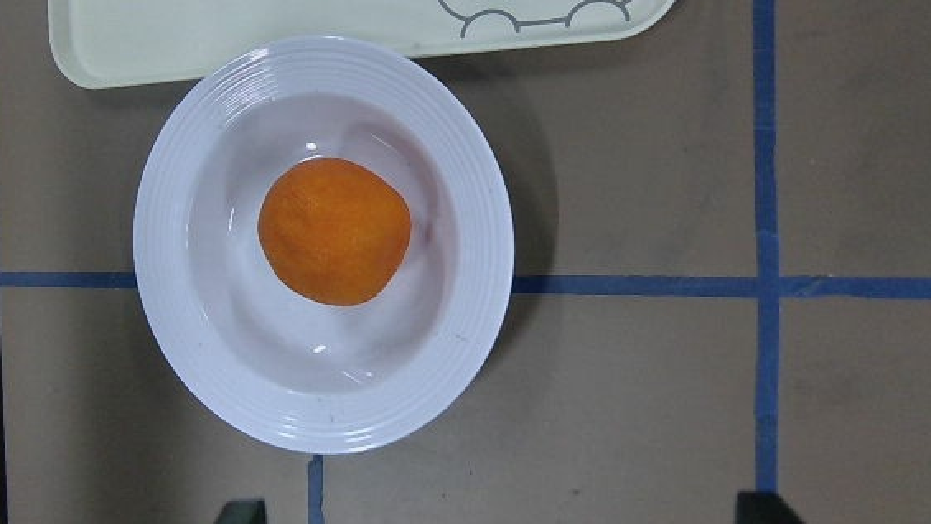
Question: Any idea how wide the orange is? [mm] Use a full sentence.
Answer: The orange has a width of 74 millimetres.

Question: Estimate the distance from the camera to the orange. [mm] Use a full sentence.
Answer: The camera depth at the orange is 363 millimetres.

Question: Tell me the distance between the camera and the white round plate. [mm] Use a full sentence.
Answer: In camera coordinates, the white round plate has a depth of 426 millimetres.

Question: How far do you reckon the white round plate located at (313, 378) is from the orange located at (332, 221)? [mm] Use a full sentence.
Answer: The distance of the white round plate located at (313, 378) from the orange located at (332, 221) is about 109 millimetres.

